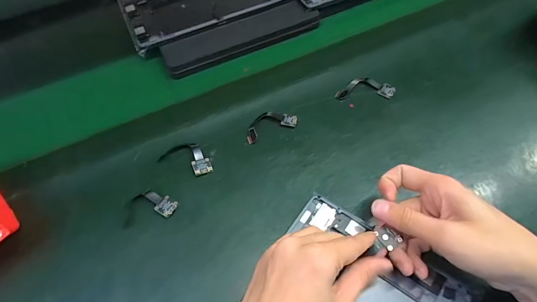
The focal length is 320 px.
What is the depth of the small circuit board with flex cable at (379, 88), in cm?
43.9
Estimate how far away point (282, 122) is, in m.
0.401
